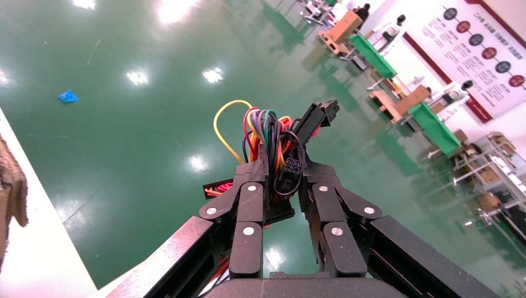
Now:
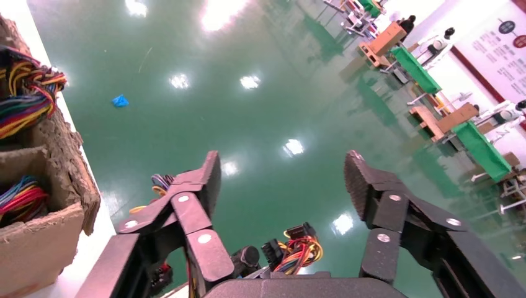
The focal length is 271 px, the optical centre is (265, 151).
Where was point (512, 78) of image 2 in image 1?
[457, 61]
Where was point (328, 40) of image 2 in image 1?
[289, 30]
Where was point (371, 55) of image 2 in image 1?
[330, 43]
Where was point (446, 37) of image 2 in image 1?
[399, 24]
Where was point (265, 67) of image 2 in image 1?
[227, 58]
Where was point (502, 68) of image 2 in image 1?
[448, 52]
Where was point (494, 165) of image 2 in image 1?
[446, 142]
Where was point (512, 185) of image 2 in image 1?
[461, 159]
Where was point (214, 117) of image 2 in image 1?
[175, 110]
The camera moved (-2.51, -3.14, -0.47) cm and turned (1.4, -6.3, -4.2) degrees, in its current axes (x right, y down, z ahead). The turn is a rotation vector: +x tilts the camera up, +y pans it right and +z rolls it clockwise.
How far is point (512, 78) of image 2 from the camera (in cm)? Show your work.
Same point in image 1: (457, 61)
Lens distortion: small
Without the rotation = (457, 61) rotated by (-1.4, 6.3, 4.2) degrees = (511, 77)
Disparity in x = 511 - 512 = -1 px, too small to triangulate
Depth ~ 564.1 cm
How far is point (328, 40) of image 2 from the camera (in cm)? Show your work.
Same point in image 1: (289, 30)
Lens distortion: small
Without the rotation = (289, 30) rotated by (-1.4, 6.3, 4.2) degrees = (328, 39)
Disparity in y = 39 - 40 = -1 px, too small to triangulate
Depth ~ 449.1 cm
